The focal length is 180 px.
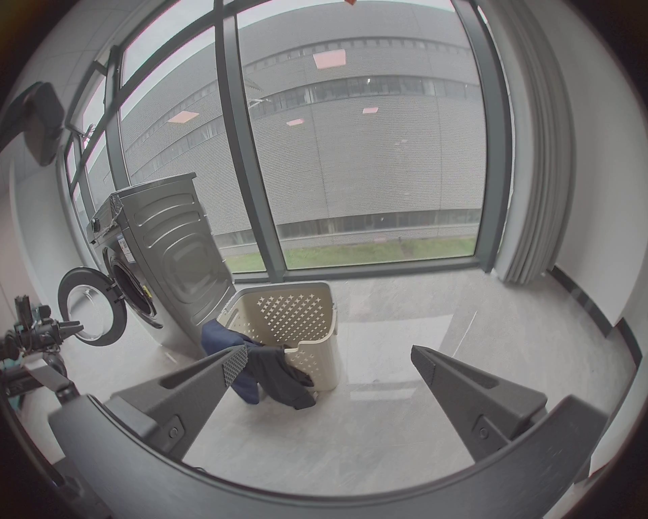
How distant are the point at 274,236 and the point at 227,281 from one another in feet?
1.44

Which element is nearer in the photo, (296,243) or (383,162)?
(383,162)

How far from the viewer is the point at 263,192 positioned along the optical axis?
1013 millimetres

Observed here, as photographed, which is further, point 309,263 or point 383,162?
point 309,263

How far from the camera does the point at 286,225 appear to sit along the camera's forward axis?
1.14 m

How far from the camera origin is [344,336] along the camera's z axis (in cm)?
78.0

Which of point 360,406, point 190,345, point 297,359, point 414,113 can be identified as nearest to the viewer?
point 297,359

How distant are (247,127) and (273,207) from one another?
0.52 m

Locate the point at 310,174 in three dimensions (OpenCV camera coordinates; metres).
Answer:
(-0.081, -0.497, 0.961)

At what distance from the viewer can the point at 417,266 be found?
1103 mm

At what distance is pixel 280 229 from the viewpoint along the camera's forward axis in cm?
115.9

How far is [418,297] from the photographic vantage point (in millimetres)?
915

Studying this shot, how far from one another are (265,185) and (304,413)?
117.8 centimetres

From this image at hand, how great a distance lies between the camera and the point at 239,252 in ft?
4.21

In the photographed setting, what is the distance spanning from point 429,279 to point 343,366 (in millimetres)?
775

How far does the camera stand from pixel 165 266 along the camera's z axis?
1.667 ft

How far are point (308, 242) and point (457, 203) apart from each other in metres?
1.02

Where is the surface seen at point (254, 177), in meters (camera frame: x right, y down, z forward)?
(-0.401, -0.476, 0.921)

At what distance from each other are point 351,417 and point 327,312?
0.39 meters

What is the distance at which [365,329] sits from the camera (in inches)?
31.39

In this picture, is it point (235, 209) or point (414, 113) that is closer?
point (414, 113)

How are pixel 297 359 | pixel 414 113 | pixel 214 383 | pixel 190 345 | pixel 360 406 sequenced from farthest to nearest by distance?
pixel 414 113 > pixel 190 345 > pixel 360 406 > pixel 297 359 > pixel 214 383

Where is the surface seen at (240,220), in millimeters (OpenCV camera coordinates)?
(-585, -271, 1136)
